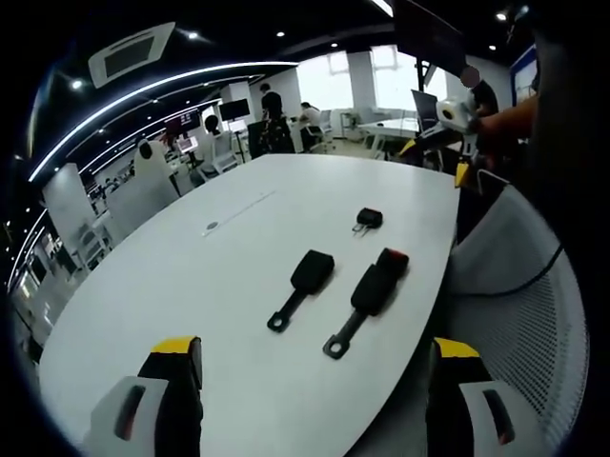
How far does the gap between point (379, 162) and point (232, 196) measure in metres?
0.622

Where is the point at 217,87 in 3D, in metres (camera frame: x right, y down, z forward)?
(-2.674, -4.405, 3.974)

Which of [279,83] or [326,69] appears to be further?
[279,83]

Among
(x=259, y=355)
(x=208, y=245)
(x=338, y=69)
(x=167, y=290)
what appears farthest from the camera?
(x=338, y=69)

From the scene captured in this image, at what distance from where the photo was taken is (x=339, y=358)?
237 mm

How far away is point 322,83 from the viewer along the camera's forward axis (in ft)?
11.833

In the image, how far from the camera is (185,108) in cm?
400.9

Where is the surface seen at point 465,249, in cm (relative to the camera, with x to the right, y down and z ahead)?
(27.8, 1.3, 29.1)

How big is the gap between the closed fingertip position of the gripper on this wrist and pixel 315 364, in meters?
0.158

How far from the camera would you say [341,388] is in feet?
0.667

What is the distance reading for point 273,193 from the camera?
2.164 ft

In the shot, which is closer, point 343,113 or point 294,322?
point 294,322

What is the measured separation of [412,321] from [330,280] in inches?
6.08

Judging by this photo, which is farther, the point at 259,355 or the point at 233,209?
the point at 233,209

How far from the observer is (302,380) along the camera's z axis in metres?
0.219

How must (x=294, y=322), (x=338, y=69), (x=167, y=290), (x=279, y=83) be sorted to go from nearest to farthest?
(x=294, y=322) → (x=167, y=290) → (x=338, y=69) → (x=279, y=83)

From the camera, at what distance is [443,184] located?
1.917ft

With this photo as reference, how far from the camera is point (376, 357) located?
9.00 inches

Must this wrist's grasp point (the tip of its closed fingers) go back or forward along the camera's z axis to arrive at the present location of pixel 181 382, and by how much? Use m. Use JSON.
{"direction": "back", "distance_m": 0.062}

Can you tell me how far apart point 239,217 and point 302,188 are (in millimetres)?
230

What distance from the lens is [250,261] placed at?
41.0 cm

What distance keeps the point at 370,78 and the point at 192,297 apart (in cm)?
466.1

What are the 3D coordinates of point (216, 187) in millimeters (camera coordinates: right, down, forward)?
(-440, -257, 833)

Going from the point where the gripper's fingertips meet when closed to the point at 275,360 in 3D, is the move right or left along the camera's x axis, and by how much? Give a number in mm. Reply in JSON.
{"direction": "left", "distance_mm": 54}

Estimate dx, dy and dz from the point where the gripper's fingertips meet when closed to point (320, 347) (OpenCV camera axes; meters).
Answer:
(0.008, 0.087, 0.138)

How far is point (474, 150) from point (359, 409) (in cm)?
44.3

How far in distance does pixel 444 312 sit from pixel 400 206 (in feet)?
1.031
